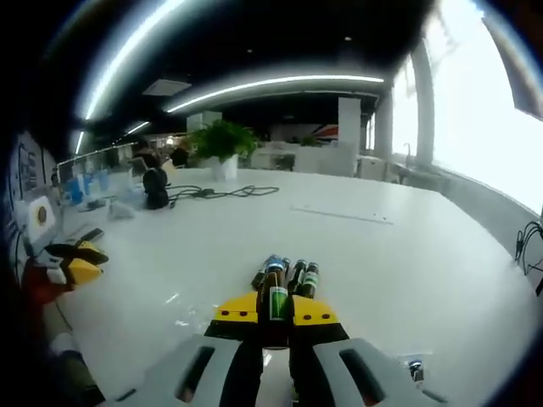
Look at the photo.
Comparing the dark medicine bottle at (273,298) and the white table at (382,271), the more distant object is the white table.
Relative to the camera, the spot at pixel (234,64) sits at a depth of 278 cm.
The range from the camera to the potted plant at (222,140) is 77 cm.
